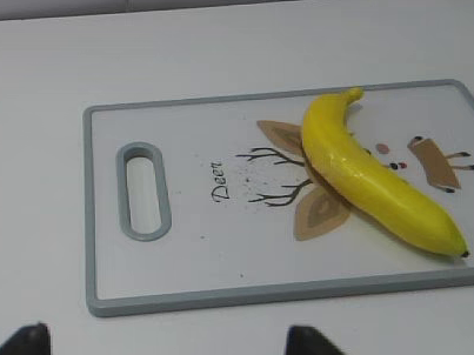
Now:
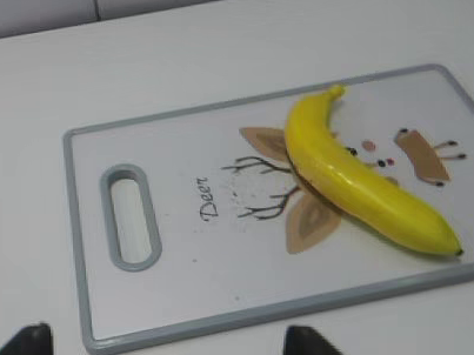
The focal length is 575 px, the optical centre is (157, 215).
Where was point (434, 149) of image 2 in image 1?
[447, 158]
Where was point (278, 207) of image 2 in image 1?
[289, 196]
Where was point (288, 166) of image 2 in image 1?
[302, 160]
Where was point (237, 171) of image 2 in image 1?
[251, 159]
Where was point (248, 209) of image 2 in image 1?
[259, 196]
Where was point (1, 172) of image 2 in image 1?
[20, 138]
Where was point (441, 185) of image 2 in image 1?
[451, 191]
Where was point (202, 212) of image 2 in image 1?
[214, 193]
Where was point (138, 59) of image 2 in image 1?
[163, 49]
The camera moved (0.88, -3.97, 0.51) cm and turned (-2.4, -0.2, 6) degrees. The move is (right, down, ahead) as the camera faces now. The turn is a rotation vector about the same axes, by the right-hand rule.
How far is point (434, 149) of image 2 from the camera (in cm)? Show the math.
Match in image 1: (447, 158)
Lens distortion: small
With the camera's turn undone = (447, 158) rotated by (2.4, 0.2, -6) degrees = (442, 103)
Disparity in y = 103 - 149 = -46 px
Pixels from centre = 103 - 215 = -112 px
Depth = (focal length * move down - pixels from centre * move ahead) / disparity = (575 * (-3.97) - (-112) * 0.51) / (-46) = (-2282.75 - (-57.12)) / (-46) = -2225.63 / (-46) = 48.4 cm
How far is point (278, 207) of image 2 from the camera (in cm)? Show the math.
Match in image 1: (289, 196)
Lens distortion: small
With the camera's turn undone = (289, 196) rotated by (2.4, 0.2, -6) degrees = (287, 158)
Disparity in y = 158 - 207 = -49 px
Pixels from centre = 158 - 215 = -57 px
Depth = (focal length * move down - pixels from centre * move ahead) / disparity = (575 * (-3.97) - (-57) * 0.51) / (-49) = (-2282.75 - (-29.07)) / (-49) = -2253.68 / (-49) = 46.0 cm
